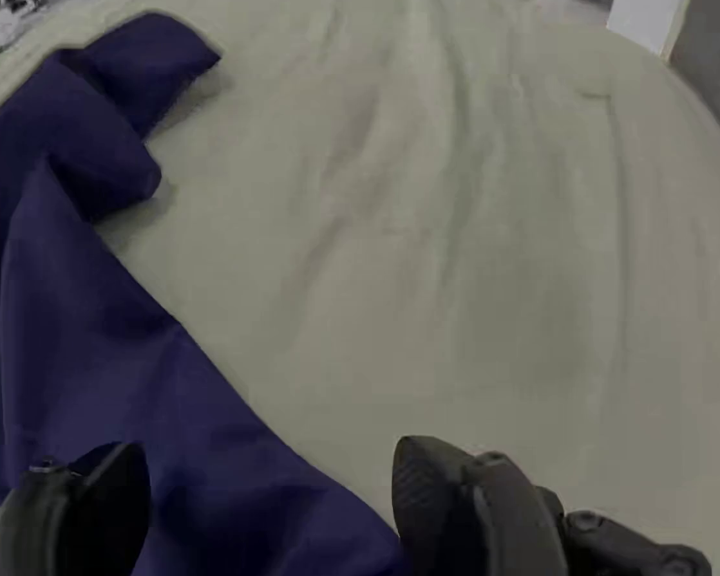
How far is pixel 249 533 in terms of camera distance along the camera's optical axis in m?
0.108

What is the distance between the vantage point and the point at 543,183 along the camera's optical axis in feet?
0.662

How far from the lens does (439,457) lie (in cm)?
8.3

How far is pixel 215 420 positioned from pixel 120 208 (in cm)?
13.2

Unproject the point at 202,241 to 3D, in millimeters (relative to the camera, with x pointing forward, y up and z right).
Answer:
(165, 23, -76)

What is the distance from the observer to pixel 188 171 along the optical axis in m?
0.187

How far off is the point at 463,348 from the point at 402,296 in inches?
1.34

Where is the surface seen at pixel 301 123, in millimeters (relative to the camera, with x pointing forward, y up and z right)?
(211, 102, -32)

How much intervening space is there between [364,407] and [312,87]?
0.690ft

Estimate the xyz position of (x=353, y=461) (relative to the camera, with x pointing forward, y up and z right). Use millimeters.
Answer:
(127, -64, 0)

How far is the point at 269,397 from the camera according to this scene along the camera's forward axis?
13.5cm

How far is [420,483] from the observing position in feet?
0.275

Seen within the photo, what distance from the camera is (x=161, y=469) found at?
0.114 m

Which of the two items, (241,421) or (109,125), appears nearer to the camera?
(241,421)

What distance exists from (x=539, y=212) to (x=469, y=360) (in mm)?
98

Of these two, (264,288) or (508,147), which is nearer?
(264,288)

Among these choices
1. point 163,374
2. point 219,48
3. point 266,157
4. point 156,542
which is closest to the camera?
point 156,542

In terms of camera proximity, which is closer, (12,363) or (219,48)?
(12,363)

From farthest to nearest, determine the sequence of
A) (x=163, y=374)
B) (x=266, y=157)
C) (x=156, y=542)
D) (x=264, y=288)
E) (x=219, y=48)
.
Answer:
(x=219, y=48) > (x=266, y=157) > (x=264, y=288) > (x=163, y=374) > (x=156, y=542)

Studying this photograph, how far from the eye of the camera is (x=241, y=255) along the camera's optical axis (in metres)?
0.163

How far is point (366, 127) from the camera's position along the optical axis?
21.2 cm

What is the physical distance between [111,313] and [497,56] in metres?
0.357

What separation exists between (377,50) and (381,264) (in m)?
0.210
